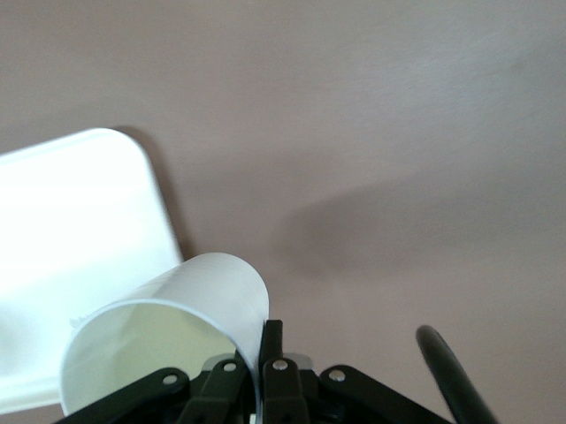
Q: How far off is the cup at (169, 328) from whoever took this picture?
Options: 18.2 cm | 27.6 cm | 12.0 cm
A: 18.2 cm
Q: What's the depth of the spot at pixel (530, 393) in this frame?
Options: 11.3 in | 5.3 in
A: 11.3 in
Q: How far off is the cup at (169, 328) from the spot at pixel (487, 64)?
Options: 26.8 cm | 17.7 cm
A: 26.8 cm
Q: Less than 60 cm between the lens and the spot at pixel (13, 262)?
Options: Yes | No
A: Yes
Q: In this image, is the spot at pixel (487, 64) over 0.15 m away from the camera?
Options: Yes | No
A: Yes
